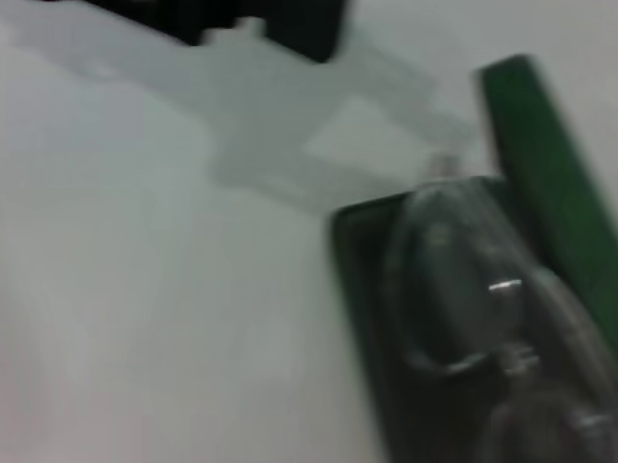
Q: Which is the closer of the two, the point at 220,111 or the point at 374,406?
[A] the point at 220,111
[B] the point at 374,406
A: [B] the point at 374,406
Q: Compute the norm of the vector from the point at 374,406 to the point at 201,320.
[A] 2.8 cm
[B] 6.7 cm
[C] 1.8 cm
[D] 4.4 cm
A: [B] 6.7 cm
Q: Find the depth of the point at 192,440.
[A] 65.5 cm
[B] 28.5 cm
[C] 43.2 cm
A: [B] 28.5 cm
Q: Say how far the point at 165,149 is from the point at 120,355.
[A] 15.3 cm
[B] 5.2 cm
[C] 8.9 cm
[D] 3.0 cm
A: [C] 8.9 cm
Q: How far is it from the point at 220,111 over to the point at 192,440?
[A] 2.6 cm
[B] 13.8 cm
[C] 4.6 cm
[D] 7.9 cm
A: [B] 13.8 cm
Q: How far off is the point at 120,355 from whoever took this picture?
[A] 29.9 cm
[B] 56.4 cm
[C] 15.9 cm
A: [A] 29.9 cm
